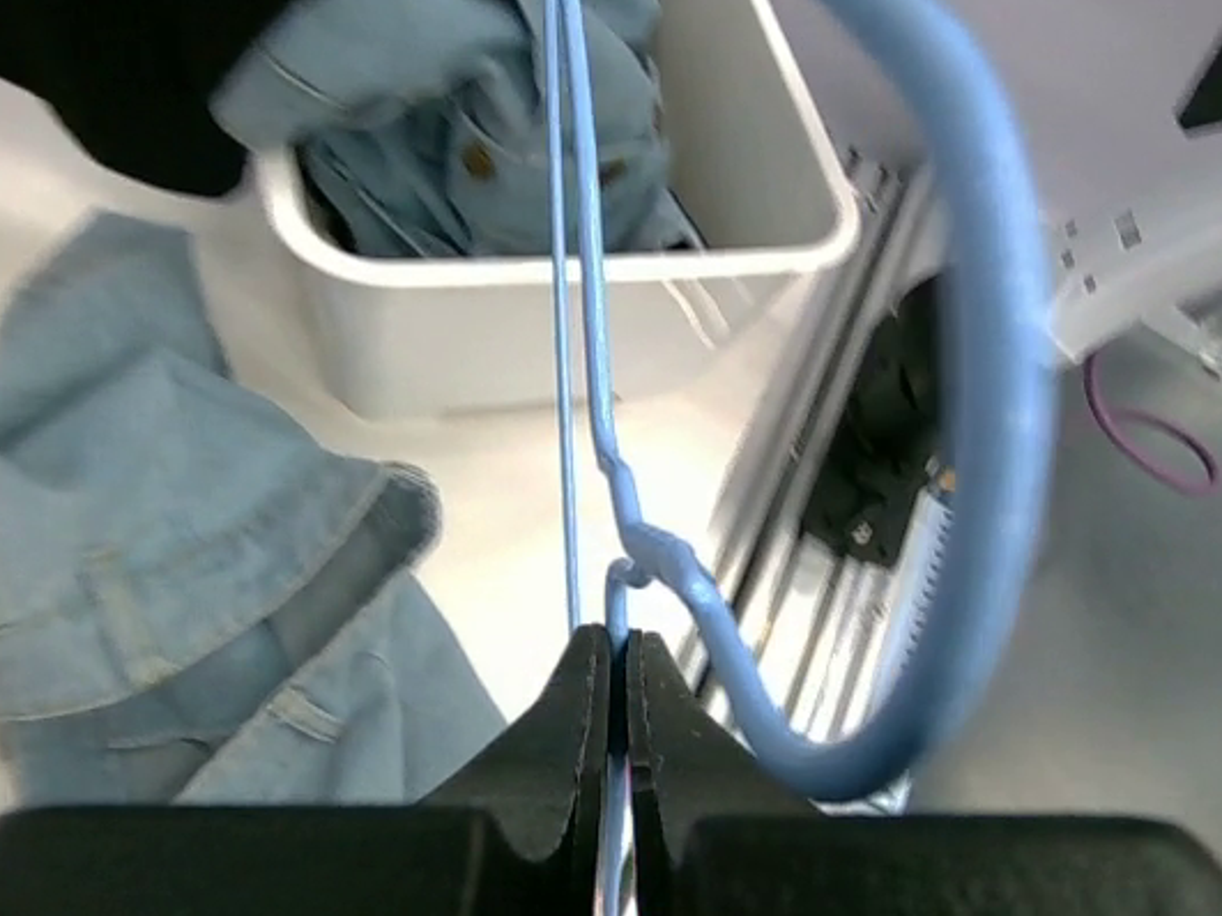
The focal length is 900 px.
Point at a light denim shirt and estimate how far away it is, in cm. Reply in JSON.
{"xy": [155, 583], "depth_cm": 34.8}
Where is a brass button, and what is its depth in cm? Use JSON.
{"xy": [477, 157], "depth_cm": 38.6}
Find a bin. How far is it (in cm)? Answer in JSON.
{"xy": [419, 337], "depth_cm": 41.4}
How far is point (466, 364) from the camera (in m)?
0.46
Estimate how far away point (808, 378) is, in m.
0.61
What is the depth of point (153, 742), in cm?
37.9
